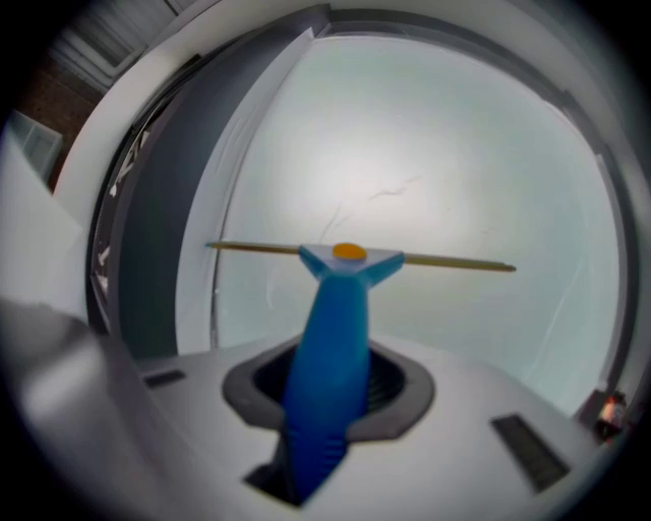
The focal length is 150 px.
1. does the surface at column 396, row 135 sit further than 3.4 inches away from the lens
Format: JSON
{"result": true}
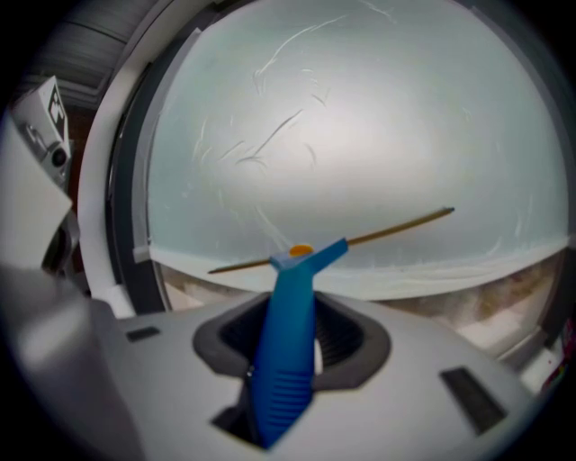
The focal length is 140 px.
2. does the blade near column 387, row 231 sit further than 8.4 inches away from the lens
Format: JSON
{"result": false}
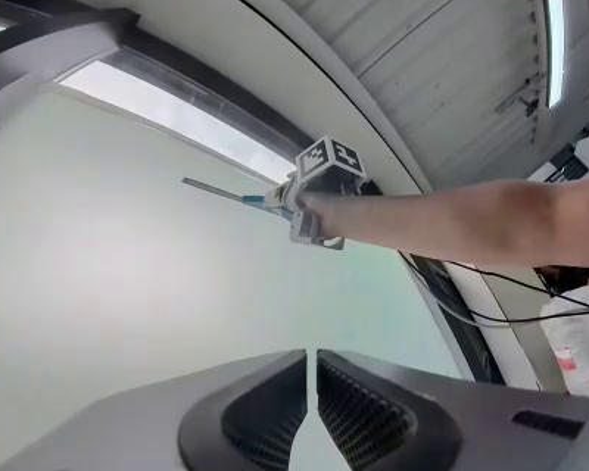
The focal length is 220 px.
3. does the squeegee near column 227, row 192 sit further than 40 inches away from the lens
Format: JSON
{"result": false}
